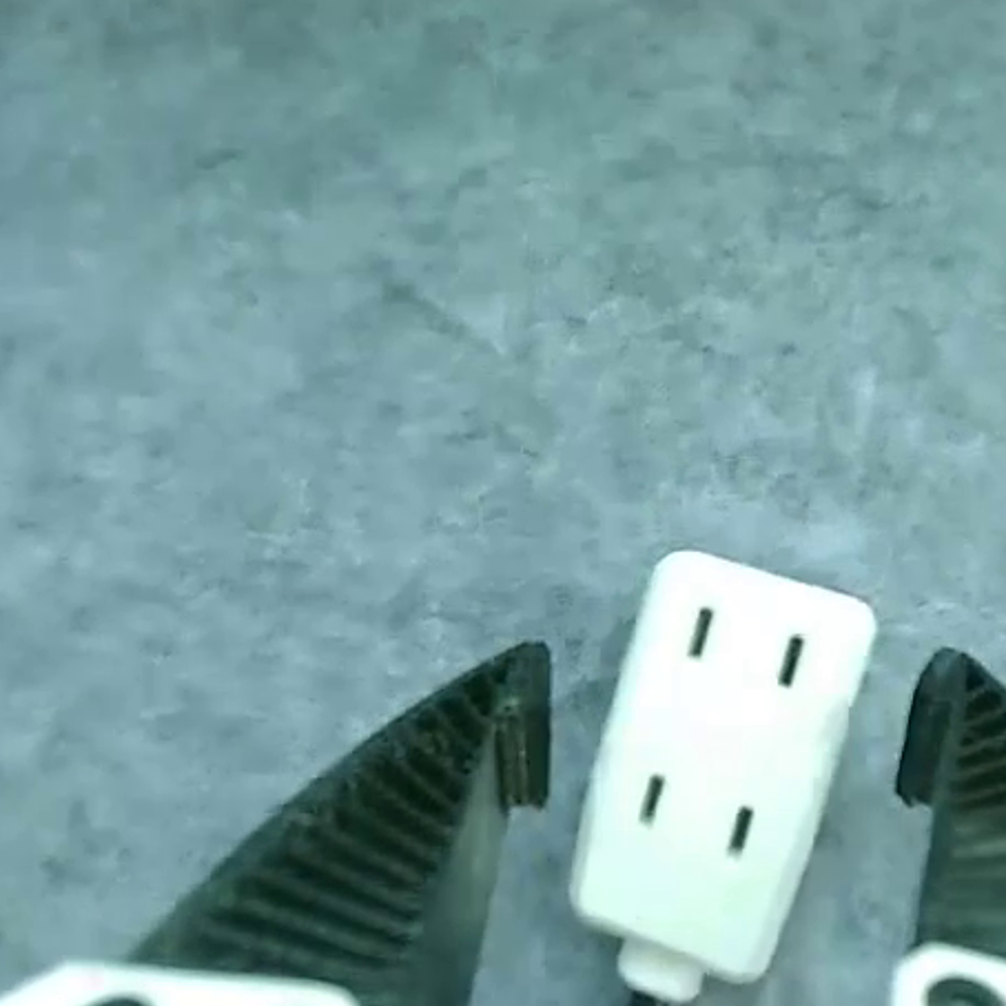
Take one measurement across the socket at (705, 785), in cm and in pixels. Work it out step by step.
Physical size ≈ 2.9 cm
Opposite edges: (598, 754), (819, 819)
Apparent size = √((819 − 598)² + (819 − 754)²) = 230 px
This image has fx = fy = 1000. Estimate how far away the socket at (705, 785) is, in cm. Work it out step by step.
Depth = focal length × physical size ÷ apparent size = 1000 × 2.9 ÷ 230 = 12.6 cm
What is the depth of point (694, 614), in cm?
12.9
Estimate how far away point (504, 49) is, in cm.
17.1
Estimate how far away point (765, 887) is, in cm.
12.3
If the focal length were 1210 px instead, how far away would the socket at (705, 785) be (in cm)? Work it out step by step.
Depth = focal length × physical size ÷ apparent size = 1210 × 2.9 ÷ 230 = 15.3 cm
